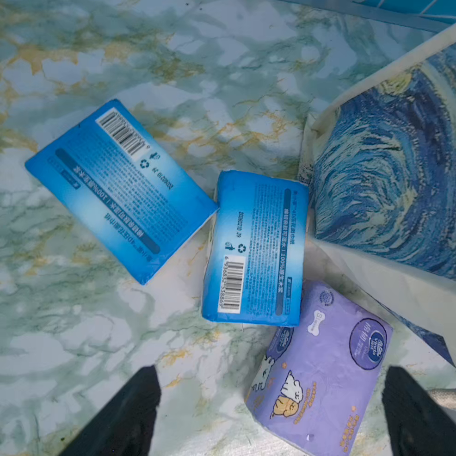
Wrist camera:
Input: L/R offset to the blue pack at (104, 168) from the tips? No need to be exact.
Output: Left by 135 millimeters
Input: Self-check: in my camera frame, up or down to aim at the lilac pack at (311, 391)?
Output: Down
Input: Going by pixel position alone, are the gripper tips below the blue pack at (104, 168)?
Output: Yes
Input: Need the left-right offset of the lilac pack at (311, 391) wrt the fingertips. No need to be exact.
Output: Right by 43 millimeters
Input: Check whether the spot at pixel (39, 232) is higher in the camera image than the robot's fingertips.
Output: Yes
